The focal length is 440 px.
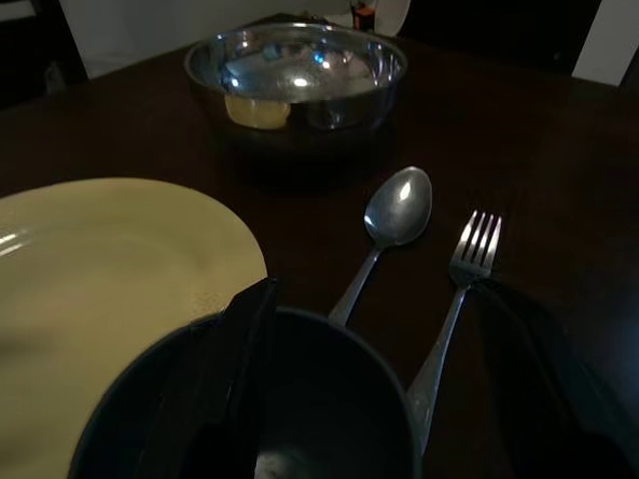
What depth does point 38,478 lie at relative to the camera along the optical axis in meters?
0.160

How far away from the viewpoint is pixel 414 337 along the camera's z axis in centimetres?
21.3

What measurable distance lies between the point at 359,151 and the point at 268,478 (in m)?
0.222

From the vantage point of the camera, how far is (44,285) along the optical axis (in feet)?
0.787

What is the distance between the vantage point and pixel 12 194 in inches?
11.97

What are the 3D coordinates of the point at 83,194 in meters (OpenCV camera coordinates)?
(-0.151, -0.029, 0.281)

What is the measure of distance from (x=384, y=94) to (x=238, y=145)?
103 mm

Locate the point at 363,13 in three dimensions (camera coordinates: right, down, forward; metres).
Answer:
(0.143, -0.732, 1.400)

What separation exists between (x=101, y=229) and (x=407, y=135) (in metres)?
0.245

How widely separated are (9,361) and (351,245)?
181mm

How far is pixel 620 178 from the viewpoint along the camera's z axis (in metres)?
0.324

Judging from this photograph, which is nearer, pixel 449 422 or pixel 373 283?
pixel 449 422

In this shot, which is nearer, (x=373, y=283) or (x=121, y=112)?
(x=373, y=283)

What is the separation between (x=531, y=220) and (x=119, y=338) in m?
0.253

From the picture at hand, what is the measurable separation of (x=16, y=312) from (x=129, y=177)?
12.9 centimetres

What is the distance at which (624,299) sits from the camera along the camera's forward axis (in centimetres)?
23.3

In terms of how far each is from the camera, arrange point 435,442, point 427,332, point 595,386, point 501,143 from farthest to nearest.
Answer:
point 501,143 → point 427,332 → point 435,442 → point 595,386

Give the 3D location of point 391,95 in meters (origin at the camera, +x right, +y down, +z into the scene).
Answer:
(0.049, -0.098, 0.293)

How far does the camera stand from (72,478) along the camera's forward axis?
0.373 feet

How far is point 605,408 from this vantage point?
0.213 feet

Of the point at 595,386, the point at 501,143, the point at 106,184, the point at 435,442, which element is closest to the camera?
the point at 595,386

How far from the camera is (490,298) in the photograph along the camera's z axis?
0.315ft

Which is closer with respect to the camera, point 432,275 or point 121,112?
point 432,275
